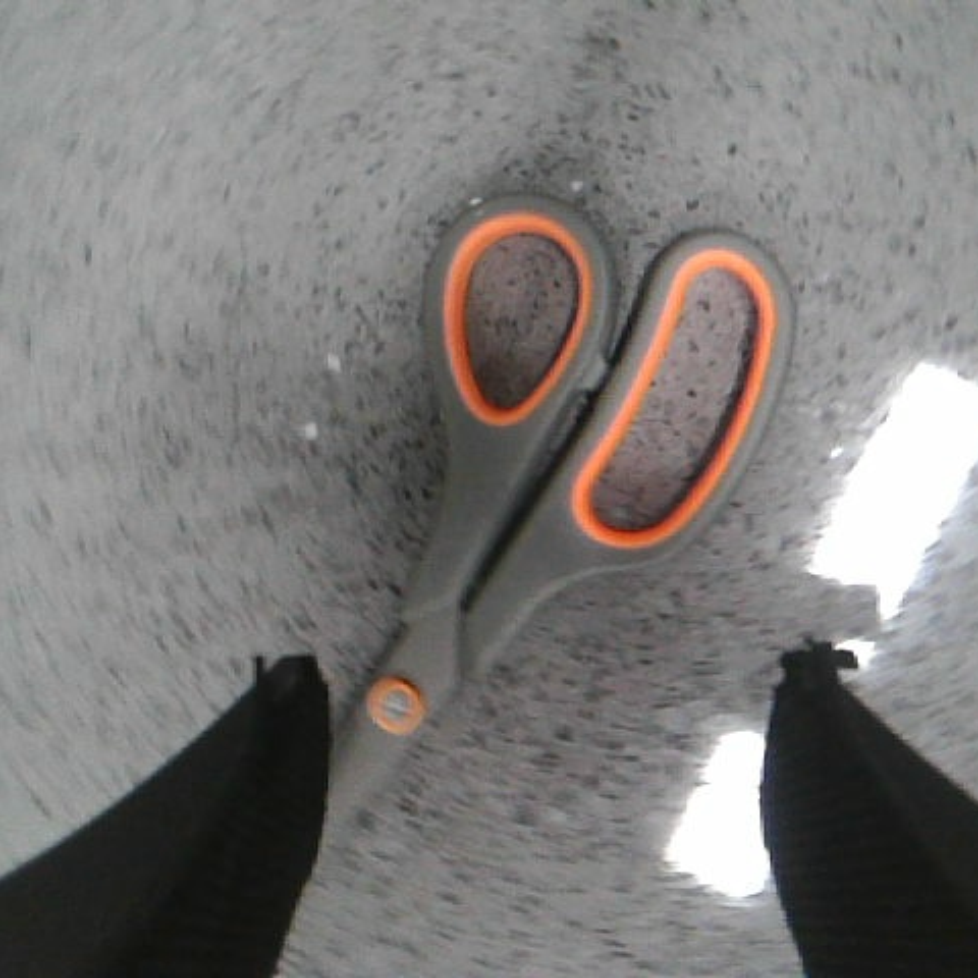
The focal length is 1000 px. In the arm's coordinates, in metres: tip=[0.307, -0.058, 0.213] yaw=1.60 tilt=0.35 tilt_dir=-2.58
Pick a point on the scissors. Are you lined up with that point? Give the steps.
Scissors: at (520, 528)
Where the gripper would land: (622, 577)
Error right in the picture ≈ -0.021 m
Error up in the picture ≈ 0.011 m
Picture right, in the arm's axes = (cos(yaw), sin(yaw)) = (cos(1.60), sin(1.60)) = (-0.029, 1.000)
Picture up, in the arm's axes = (-sin(yaw), cos(yaw)) = (-1.000, -0.029)
Move = error right × picture right + error up × picture up = -0.021 × (-0.029, 1.000) + 0.011 × (-1.000, -0.029) = (-0.010, -0.021) m
New position = tip + move = (0.307, -0.058) + (-0.010, -0.021) = (0.297, -0.079) m
Length of the move = √((-0.010)² + (-0.021)²) = 0.023 m
Lined up (within 0.02 m)? 0.023 ≥ 0.02, so no
